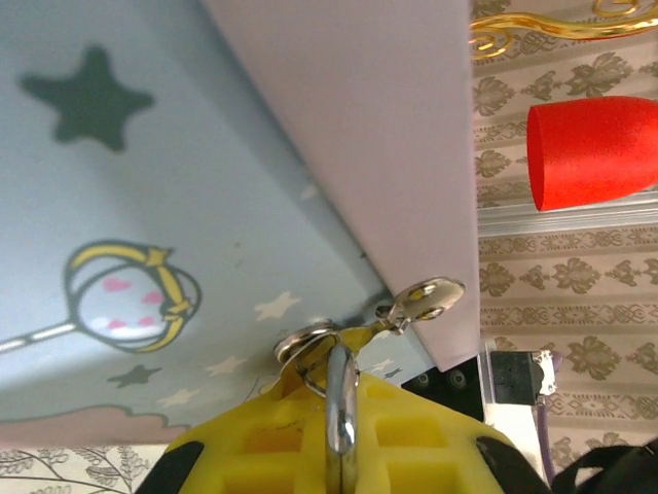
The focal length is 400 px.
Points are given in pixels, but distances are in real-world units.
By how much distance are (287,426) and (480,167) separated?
67.3cm

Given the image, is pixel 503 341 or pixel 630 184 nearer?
pixel 630 184

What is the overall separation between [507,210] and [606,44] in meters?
0.337

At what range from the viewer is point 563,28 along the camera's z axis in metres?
0.253

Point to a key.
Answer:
[428, 298]

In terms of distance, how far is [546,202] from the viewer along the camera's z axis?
308 mm

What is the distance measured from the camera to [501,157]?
64.5cm

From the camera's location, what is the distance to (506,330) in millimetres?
684

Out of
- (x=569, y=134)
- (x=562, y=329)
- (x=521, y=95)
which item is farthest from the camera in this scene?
(x=562, y=329)

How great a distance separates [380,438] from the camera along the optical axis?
0.071 metres

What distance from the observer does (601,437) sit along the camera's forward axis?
570 mm

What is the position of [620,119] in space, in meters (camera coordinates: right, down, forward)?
(0.201, -0.089, 0.276)

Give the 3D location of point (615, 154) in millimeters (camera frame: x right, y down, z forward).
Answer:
(196, -64, 275)

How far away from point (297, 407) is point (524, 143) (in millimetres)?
644

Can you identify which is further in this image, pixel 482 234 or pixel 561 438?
pixel 482 234

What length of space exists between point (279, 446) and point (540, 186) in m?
0.304

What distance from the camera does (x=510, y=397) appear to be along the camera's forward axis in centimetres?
17.3

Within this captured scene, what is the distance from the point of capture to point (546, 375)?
0.602 feet
